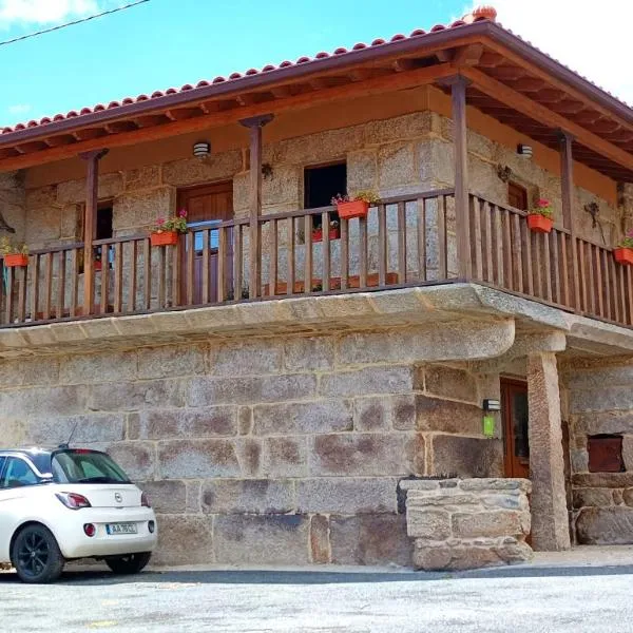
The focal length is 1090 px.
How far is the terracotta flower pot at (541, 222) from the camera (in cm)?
1097.7
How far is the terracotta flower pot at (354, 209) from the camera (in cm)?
1043.8
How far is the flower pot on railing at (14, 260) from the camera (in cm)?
1232.8
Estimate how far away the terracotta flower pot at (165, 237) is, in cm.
1136.7
